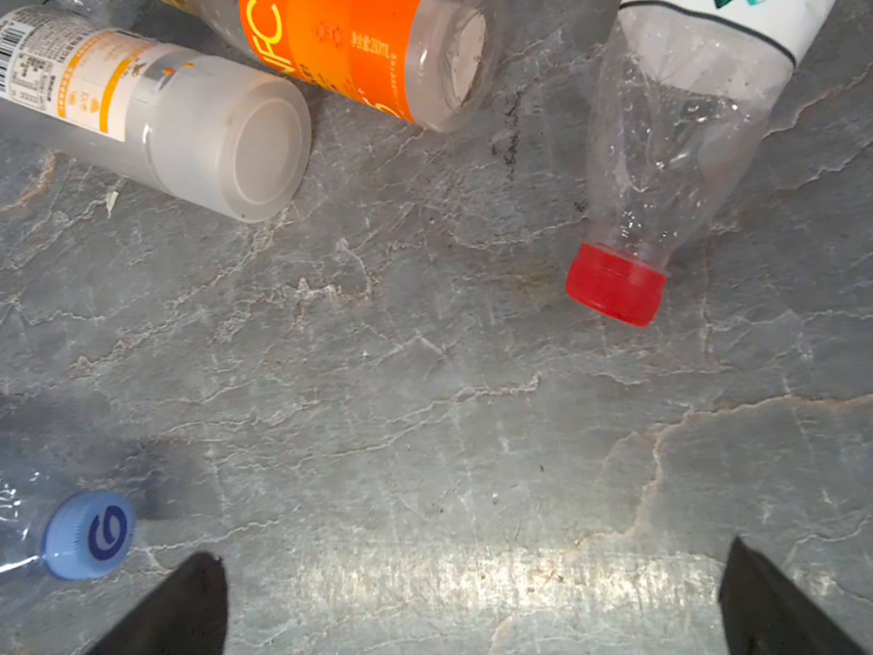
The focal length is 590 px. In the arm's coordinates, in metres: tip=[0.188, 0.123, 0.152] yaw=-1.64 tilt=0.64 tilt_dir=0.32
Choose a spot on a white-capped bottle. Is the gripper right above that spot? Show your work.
White-capped bottle: pixel (183, 119)
Spot straight below the gripper: (564, 431)
Error right in the image ≈ -0.133 m
Error up in the image ≈ 0.110 m
Image right, in the arm's axes = (cos(yaw), sin(yaw)) = (cos(-1.64), sin(-1.64)) = (-0.069, -0.998)
Image up, in the arm's axes = (-sin(yaw), cos(yaw)) = (0.998, -0.069)
Move = error right × image right + error up × image up = -0.133 × (-0.069, -0.998) + 0.110 × (0.998, -0.069) = (0.119, 0.125) m
Goal = tip + move = (0.188, 0.123) + (0.119, 0.125) = (0.307, 0.248) m
Distance to move = √(0.119² + 0.125²) = 0.173 m
Lined up (within 0.02 m)? 0.173 ≥ 0.02, so no
